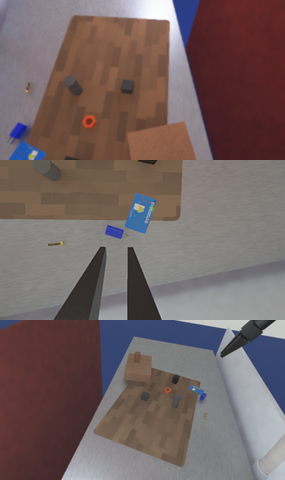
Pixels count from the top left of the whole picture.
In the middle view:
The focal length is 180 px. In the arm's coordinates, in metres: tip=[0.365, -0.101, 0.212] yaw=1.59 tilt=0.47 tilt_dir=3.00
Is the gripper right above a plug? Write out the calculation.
Plug: pixel (115, 232)
Going straight down, the gripper lands at: (114, 232)
Offset right in the image ~ 0.003 m
Offset up in the image ~ -0.001 m
Image right, in the arm's axes = (cos(yaw), sin(yaw)) = (cos(1.59), sin(1.59)) = (-0.019, 1.000)
Image up, in the arm's axes = (-sin(yaw), cos(yaw)) = (-1.000, -0.019)
Move = offset right * image right + offset up * image up = 0.003 * (-0.019, 1.000) + (-0.001) * (-1.000, -0.019) = (0.001, 0.003) m
Goal = tip + move = (0.365, -0.101) + (0.001, 0.003) = (0.366, -0.098) m
Distance to move = sqrt(0.001**2 + 0.003**2) = 0.003 m
Lined up (within 0.02 m)? 0.003 < 0.02, so yes
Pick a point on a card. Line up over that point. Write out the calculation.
Card: pixel (140, 213)
Going straight down, the gripper lands at: (114, 232)
Offset right in the image ~ 0.063 m
Offset up in the image ~ 0.043 m
Image right, in the arm's axes = (cos(yaw), sin(yaw)) = (cos(1.59), sin(1.59)) = (-0.019, 1.000)
Image up, in the arm's axes = (-sin(yaw), cos(yaw)) = (-1.000, -0.019)
Move = offset right * image right + offset up * image up = 0.063 * (-0.019, 1.000) + 0.043 * (-1.000, -0.019) = (-0.044, 0.062) m
Goal = tip + move = (0.365, -0.101) + (-0.044, 0.062) = (0.321, -0.039) m
Distance to move = sqrt((-0.044)**2 + 0.062**2) = 0.076 m
Already lined up (within 0.02 m)? 0.076 >= 0.02, so no
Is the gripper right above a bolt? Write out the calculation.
Bolt: pixel (56, 244)
Going straight down, the gripper lands at: (114, 232)
Offset right in the image ~ -0.135 m
Offset up in the image ~ -0.029 m
Image right, in the arm's axes = (cos(yaw), sin(yaw)) = (cos(1.59), sin(1.59)) = (-0.019, 1.000)
Image up, in the arm's axes = (-sin(yaw), cos(yaw)) = (-1.000, -0.019)
Move = offset right * image right + offset up * image up = -0.135 * (-0.019, 1.000) + (-0.029) * (-1.000, -0.019) = (0.032, -0.134) m
Goal = tip + move = (0.365, -0.101) + (0.032, -0.134) = (0.397, -0.235) m
Distance to move = sqrt(0.032**2 + (-0.134)**2) = 0.138 m
Lined up (within 0.02 m)? 0.138 >= 0.02, so no
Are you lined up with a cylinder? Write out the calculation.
Cylinder: pixel (46, 168)
Going straight down, the gripper lands at: (114, 232)
Offset right in the image ~ -0.129 m
Offset up in the image ~ 0.123 m
Image right, in the arm's axes = (cos(yaw), sin(yaw)) = (cos(1.59), sin(1.59)) = (-0.019, 1.000)
Image up, in the arm's axes = (-sin(yaw), cos(yaw)) = (-1.000, -0.019)
Move = offset right * image right + offset up * image up = -0.129 * (-0.019, 1.000) + 0.123 * (-1.000, -0.019) = (-0.121, -0.131) m
Goal = tip + move = (0.365, -0.101) + (-0.121, -0.131) = (0.244, -0.232) m
Distance to move = sqrt((-0.121)**2 + (-0.131)**2) = 0.178 m
Lined up (within 0.02 m)? 0.178 >= 0.02, so no
